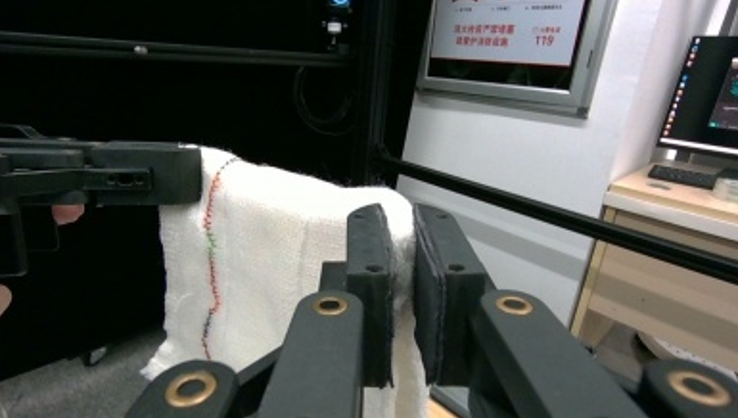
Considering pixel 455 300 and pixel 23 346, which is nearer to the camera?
pixel 455 300

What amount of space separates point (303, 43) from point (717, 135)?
52.87 inches

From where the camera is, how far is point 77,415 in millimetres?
1203

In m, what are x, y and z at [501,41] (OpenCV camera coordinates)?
(0.415, -0.527, 1.317)

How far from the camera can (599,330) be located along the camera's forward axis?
158.1 cm

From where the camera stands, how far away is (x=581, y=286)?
1.338m

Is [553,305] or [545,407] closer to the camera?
[545,407]

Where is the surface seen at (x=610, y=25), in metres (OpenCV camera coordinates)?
(0.644, -0.488, 1.118)

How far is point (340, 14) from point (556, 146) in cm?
78.9

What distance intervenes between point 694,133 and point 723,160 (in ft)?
0.483

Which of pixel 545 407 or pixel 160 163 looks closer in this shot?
pixel 545 407

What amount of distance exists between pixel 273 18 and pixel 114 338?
1.163 meters

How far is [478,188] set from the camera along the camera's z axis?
1.175 meters

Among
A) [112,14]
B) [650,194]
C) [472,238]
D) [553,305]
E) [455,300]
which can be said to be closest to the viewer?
[455,300]

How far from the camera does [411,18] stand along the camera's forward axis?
4.376 ft

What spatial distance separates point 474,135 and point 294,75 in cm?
64.6

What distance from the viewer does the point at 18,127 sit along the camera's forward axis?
184 millimetres

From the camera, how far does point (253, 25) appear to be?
119.4 centimetres

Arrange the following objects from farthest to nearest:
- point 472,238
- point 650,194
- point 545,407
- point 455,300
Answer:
point 472,238
point 650,194
point 455,300
point 545,407

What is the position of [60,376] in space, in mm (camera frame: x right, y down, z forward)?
(-1007, 548, 1325)

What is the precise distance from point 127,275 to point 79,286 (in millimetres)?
133

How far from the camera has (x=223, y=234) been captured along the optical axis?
6.89 inches

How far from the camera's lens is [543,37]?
4.033 feet
